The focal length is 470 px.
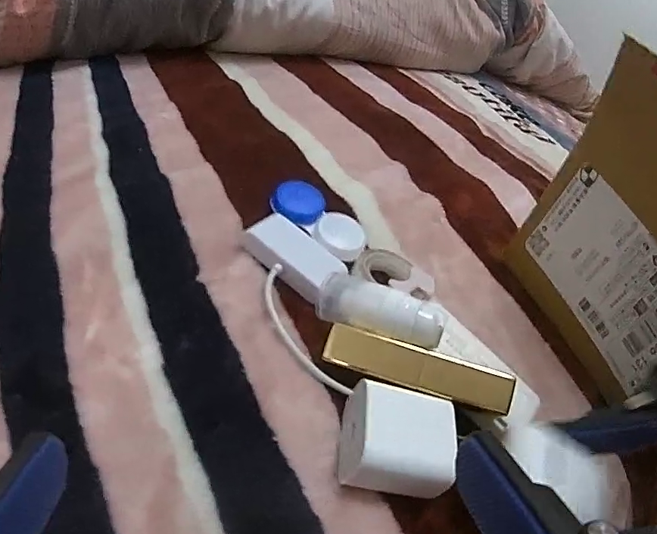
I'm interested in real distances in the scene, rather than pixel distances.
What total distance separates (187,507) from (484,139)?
19.08 inches

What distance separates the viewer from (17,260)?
19.3 centimetres

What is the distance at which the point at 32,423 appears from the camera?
0.464 feet

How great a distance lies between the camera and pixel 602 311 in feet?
0.82

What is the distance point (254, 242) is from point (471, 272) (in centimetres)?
14.5

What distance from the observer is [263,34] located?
49.4 centimetres

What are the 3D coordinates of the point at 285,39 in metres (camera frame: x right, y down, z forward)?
(-0.044, -0.276, 0.515)

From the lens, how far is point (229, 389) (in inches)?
7.21

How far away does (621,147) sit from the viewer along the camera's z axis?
21.8 cm

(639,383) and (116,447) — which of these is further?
(639,383)

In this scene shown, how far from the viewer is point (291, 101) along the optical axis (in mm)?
427

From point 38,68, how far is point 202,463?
0.45 m

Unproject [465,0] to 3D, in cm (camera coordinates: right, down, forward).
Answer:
(25.0, -45.8, 68.3)

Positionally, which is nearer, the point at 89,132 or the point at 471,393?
the point at 471,393

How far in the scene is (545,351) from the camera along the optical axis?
0.860 ft

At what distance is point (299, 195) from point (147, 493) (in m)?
0.18

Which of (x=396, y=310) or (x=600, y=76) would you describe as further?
(x=600, y=76)
